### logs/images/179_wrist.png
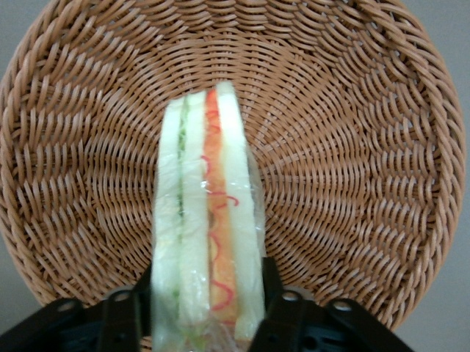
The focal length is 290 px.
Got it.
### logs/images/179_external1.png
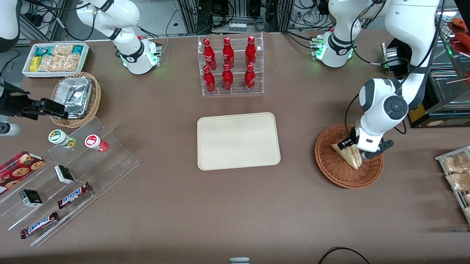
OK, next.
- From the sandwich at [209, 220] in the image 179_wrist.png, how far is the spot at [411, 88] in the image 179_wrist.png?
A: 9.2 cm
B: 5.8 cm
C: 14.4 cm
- C: 14.4 cm
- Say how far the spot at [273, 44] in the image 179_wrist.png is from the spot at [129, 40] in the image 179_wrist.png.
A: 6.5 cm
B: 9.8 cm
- B: 9.8 cm
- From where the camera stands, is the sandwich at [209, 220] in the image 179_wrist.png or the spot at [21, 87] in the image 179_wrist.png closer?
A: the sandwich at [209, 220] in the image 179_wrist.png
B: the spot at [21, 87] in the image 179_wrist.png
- A: the sandwich at [209, 220] in the image 179_wrist.png
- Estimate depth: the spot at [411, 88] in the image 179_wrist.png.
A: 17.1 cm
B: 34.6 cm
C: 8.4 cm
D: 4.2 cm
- A: 17.1 cm
